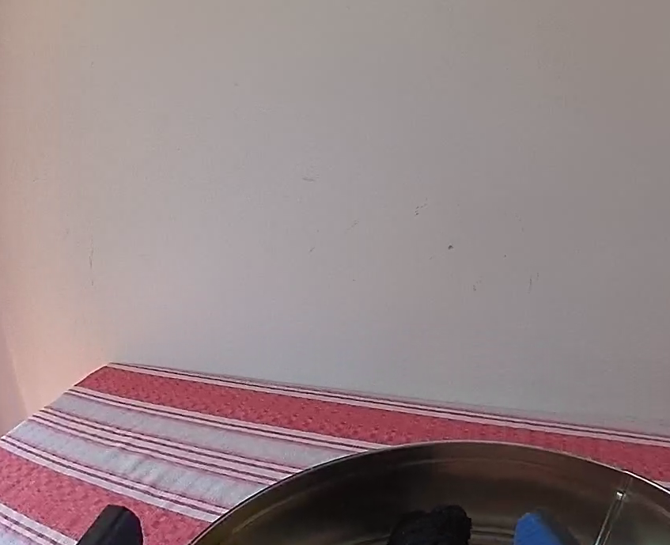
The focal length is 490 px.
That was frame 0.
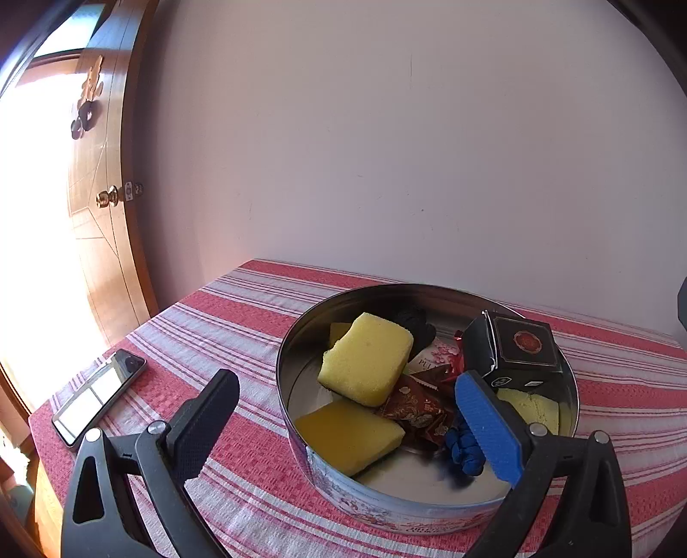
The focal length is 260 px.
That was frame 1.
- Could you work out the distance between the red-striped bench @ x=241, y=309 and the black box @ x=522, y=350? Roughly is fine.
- Looks like 34 cm.
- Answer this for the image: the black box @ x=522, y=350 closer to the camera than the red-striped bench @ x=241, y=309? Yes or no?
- Yes.
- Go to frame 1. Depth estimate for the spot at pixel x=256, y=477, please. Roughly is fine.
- It's about 15 cm away.
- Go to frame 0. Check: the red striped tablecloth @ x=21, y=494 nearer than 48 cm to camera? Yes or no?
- Yes.
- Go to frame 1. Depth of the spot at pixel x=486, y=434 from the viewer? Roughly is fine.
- About 7 cm from the camera.
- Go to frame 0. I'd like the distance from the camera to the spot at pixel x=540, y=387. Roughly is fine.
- The camera is 35 cm from the spot at pixel x=540, y=387.
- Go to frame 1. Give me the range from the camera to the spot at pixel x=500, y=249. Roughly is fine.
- Estimated at 37 cm.
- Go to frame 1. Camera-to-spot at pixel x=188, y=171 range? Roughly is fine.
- 48 cm or so.
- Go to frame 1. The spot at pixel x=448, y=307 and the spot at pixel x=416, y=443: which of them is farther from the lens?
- The spot at pixel x=448, y=307 is more distant.
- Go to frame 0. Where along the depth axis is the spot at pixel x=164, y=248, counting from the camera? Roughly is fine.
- 41 cm or so.
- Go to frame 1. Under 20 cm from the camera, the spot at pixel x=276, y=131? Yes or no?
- No.
